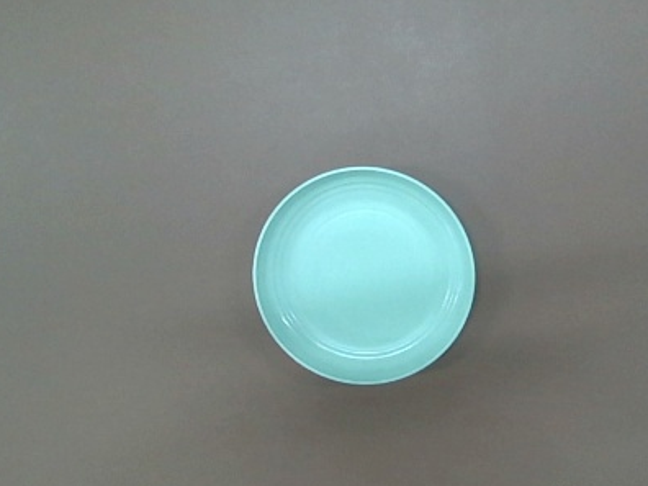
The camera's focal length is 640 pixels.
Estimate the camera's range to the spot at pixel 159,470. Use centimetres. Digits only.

64.0

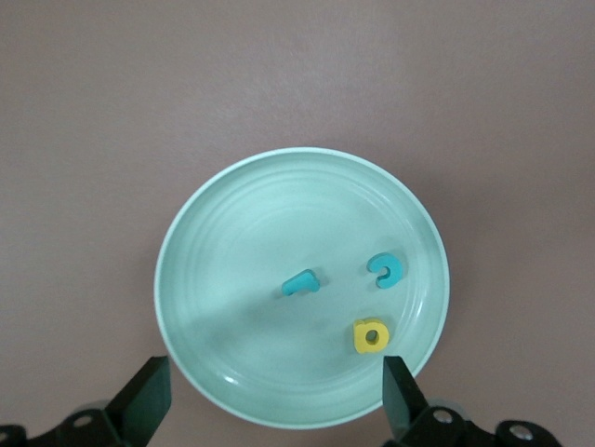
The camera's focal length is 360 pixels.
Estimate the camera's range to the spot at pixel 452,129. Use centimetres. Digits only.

25.2

